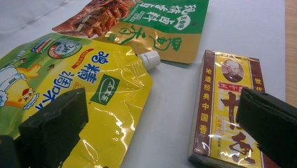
Depth reading at the yellow pouch @ x=80, y=84? Use centimeters. A rough figure will do. Spell it out.
sixteen centimetres
Straight-line distance, the yellow pouch @ x=80, y=84 to the brown-and-yellow box @ x=227, y=105? Use centimeters. A rough figure will do. Spell it out.
fourteen centimetres
I want to know how far the spot at pixel x=290, y=118 is from the spot at pixel x=91, y=140. Use centimeters. A rough figure will do. Spell it out.
thirteen centimetres
So how far away from us is the spot at pixel x=167, y=138 in this picture? Use centimeters. A rough figure will do. Spell it out.
fourteen centimetres
